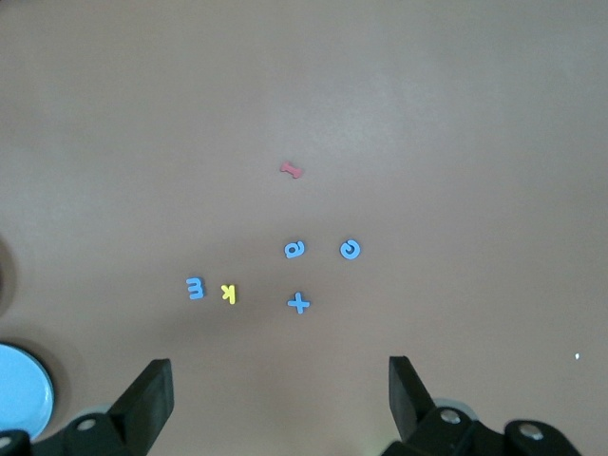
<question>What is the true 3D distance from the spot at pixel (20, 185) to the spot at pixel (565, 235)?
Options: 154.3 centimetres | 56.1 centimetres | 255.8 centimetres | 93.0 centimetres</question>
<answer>93.0 centimetres</answer>
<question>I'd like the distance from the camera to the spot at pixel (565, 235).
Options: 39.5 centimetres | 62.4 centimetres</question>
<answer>62.4 centimetres</answer>
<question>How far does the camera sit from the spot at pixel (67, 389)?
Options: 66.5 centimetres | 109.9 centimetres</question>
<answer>66.5 centimetres</answer>
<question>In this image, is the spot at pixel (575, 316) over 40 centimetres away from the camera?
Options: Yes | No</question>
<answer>Yes</answer>
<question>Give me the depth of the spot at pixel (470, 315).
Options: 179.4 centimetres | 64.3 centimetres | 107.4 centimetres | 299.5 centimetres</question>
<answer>64.3 centimetres</answer>
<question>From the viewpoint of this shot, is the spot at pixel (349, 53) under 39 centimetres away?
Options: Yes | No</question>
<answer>No</answer>
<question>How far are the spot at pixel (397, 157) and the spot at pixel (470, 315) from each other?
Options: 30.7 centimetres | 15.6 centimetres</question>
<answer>30.7 centimetres</answer>
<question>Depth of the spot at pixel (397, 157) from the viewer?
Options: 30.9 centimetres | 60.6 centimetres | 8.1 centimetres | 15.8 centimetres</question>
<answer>60.6 centimetres</answer>
